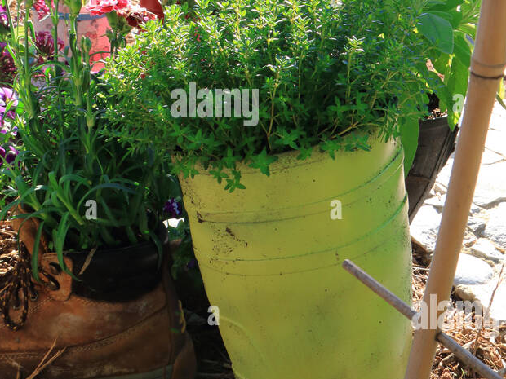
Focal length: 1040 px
sensor-to-green leafy plant @ (280, 64) distance	757 millimetres.
the spot at pixel (183, 117) observed depth	782 millimetres.
the spot at pixel (331, 112) depth (from camera)	772 millimetres.
